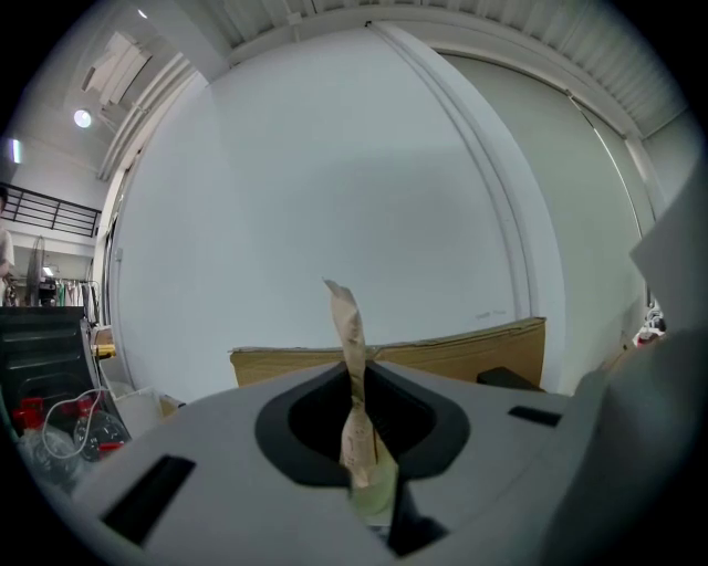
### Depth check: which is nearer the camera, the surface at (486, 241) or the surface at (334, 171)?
The surface at (486, 241) is nearer the lens.

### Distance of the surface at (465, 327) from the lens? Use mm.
About 252 millimeters from the camera.

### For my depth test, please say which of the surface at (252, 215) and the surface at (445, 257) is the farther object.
The more distant is the surface at (252, 215).

